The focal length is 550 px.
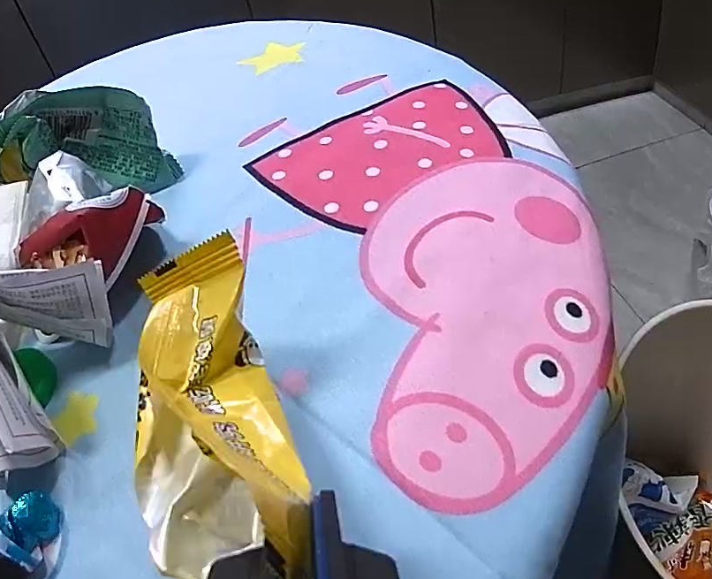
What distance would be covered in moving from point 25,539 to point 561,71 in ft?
4.420

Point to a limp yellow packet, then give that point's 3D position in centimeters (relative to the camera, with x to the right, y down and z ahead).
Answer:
[219,405], at (-3.6, 3.0, 13.9)

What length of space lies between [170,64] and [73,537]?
36.7 centimetres

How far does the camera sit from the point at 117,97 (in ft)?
0.835

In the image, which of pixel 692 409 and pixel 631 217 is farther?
pixel 631 217

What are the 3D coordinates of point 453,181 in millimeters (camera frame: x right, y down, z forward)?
(44, -49, 238)

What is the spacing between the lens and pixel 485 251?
209mm

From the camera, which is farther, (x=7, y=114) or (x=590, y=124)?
(x=590, y=124)

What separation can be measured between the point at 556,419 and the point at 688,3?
4.567 ft

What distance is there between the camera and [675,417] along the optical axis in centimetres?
36.5

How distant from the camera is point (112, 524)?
157mm

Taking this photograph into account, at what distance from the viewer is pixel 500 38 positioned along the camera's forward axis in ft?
3.463

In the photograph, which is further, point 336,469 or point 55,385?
point 55,385

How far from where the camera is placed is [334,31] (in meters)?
0.377

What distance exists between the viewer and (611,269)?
93.0 centimetres

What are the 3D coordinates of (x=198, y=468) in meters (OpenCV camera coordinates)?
(-0.039, 0.043, 0.124)

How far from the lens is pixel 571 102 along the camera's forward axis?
4.129ft

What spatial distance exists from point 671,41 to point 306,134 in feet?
4.463
